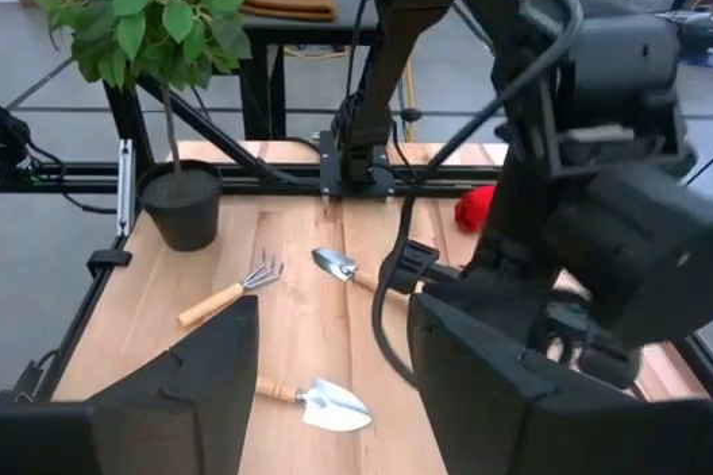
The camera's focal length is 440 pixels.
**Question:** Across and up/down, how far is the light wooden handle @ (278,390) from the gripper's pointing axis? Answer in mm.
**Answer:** Left 27mm, down 263mm.

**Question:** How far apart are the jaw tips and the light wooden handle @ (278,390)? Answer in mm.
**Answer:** Approx. 389mm.

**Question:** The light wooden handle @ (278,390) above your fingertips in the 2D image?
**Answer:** No.

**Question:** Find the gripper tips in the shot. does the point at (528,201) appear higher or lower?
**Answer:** Higher.

